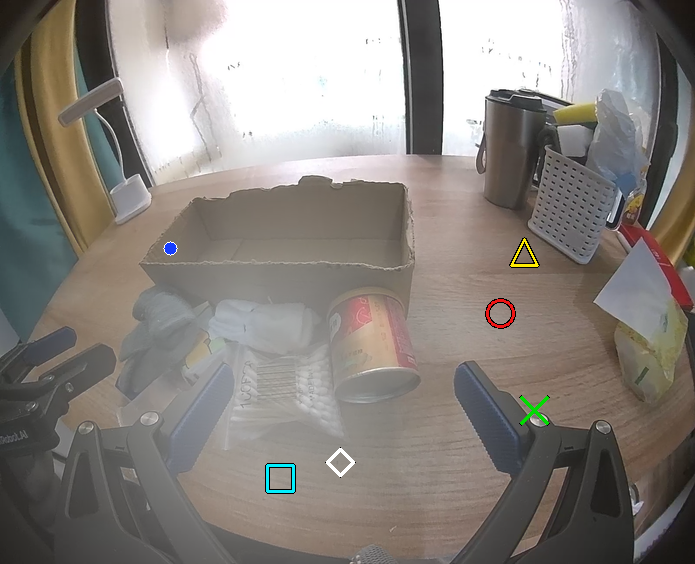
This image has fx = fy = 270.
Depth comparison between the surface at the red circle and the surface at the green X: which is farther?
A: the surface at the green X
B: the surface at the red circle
B

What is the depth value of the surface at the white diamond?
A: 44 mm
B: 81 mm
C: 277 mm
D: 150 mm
D

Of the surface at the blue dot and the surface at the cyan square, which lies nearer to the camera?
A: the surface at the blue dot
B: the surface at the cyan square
B

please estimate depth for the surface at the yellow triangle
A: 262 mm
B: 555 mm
A

